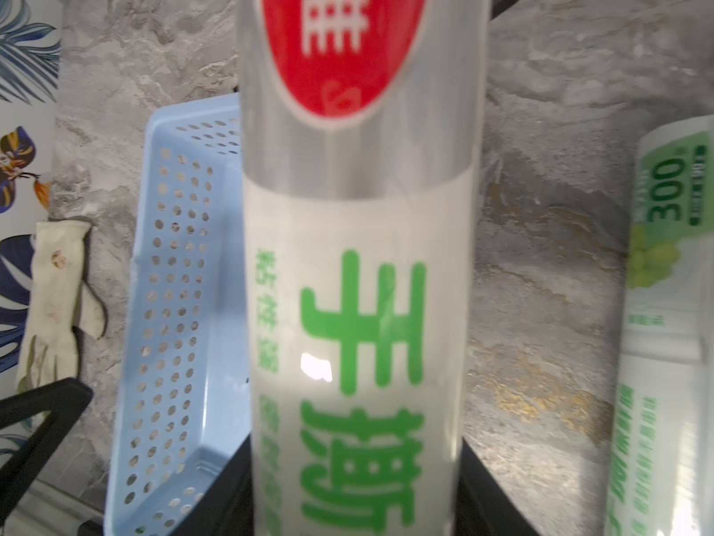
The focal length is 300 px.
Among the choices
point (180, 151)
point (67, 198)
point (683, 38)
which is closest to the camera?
point (683, 38)

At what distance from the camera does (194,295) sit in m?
0.305

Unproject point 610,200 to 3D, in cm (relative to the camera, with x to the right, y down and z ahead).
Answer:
(17.3, -4.3, 20.2)

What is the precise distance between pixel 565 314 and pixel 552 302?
0.036 ft

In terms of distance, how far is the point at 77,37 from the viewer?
46.6cm

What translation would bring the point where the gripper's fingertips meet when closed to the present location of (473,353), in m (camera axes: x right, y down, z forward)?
(0.086, 0.011, 0.131)

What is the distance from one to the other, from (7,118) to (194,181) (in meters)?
0.439

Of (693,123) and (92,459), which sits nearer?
(693,123)

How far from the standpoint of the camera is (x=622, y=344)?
17.5cm

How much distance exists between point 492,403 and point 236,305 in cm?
24.8

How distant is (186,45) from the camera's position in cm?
37.1

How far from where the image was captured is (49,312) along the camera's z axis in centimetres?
42.0

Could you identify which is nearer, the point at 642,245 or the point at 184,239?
the point at 642,245

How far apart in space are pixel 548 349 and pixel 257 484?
0.212 metres

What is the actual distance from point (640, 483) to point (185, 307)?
0.355 metres

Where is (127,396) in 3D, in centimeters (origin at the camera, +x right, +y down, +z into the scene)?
(-19.7, 10.3, 26.1)

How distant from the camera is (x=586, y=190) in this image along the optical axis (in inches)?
8.16

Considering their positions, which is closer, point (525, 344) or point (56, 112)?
point (525, 344)

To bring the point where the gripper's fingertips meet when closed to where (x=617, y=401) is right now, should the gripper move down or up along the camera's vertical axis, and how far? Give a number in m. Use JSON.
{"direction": "down", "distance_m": 0.024}

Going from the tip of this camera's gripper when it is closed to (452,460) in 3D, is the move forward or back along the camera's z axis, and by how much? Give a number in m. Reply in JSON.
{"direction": "back", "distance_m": 0.019}

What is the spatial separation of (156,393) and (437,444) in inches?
11.74

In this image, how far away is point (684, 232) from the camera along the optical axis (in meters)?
0.153

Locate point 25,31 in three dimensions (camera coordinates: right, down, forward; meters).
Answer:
(-0.548, -0.364, 0.493)

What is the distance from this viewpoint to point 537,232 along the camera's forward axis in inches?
8.51

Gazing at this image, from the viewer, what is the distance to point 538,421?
20.9 centimetres

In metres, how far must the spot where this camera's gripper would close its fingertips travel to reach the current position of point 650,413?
0.166

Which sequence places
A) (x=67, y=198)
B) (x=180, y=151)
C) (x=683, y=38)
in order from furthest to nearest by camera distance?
1. (x=67, y=198)
2. (x=180, y=151)
3. (x=683, y=38)
